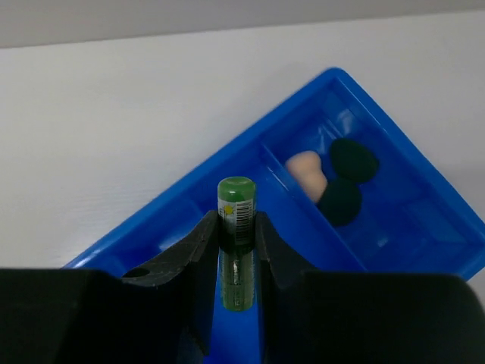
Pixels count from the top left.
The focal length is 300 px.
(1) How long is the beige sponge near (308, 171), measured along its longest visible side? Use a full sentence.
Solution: The longest side of the beige sponge near (308, 171) is approximately 4.5 cm.
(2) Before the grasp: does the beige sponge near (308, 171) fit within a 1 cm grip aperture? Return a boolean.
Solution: False
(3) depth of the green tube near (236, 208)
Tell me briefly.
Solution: The green tube near (236, 208) sits 12.8 cm from the camera.
